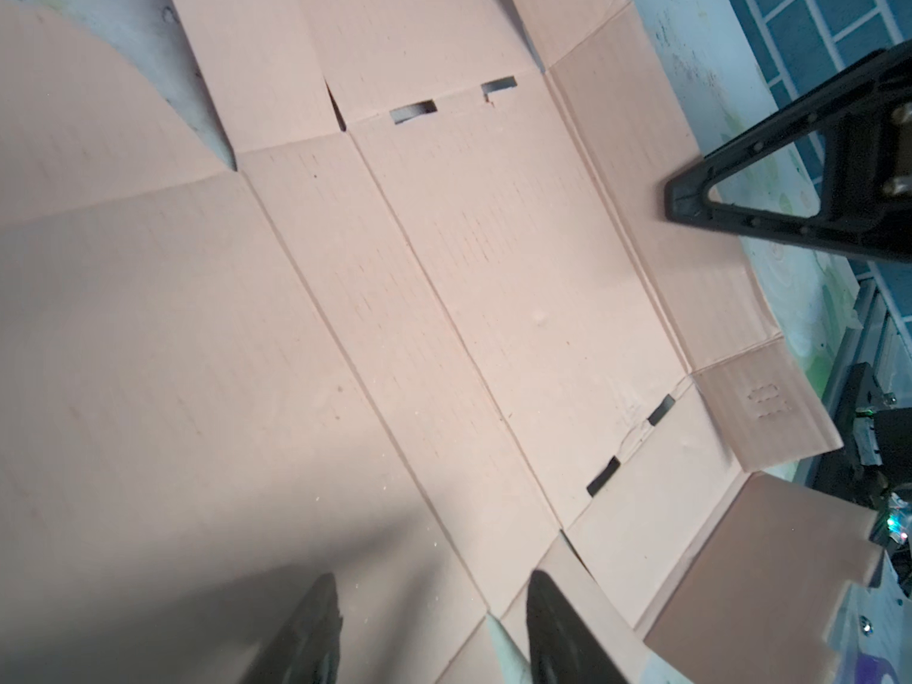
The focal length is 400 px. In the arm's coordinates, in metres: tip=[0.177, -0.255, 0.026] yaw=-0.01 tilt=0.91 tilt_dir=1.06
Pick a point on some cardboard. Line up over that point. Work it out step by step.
Cardboard: at (215, 383)
Going straight down, the gripper lands at: (389, 579)
Gap right in the picture ≈ -0.048 m
Gap up in the picture ≈ 0.045 m
Picture right, in the arm's axes = (cos(yaw), sin(yaw)) = (cos(-0.01), sin(-0.01)) = (1.000, -0.010)
Picture up, in the arm's axes = (-sin(yaw), cos(yaw)) = (0.010, 1.000)
Move = gap right * picture right + gap up * picture up = -0.048 * (1.000, -0.010) + 0.045 * (0.010, 1.000) = (-0.048, 0.045) m
New position = tip + move = (0.177, -0.255) + (-0.048, 0.045) = (0.129, -0.210) m
Distance to move = sqrt((-0.048)^2 + 0.045^2) = 0.066 m
Already lined up (within 0.02 m)? 0.066 >= 0.02, so no
